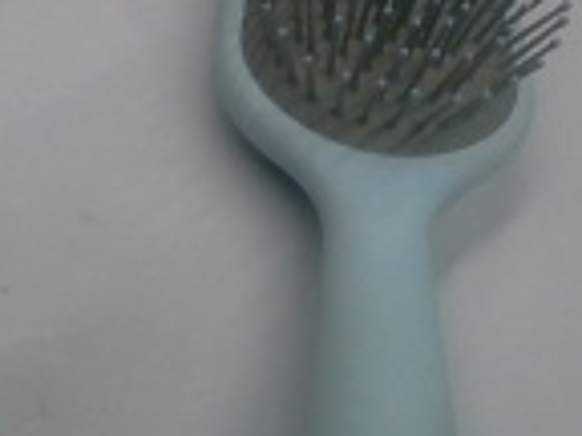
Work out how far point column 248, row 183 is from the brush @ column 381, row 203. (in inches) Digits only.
1.3
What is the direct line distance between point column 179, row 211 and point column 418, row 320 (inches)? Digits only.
2.2
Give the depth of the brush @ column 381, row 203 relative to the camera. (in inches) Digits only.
6.8
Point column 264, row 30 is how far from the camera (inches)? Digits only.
7.3
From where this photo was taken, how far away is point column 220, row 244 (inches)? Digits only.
7.2
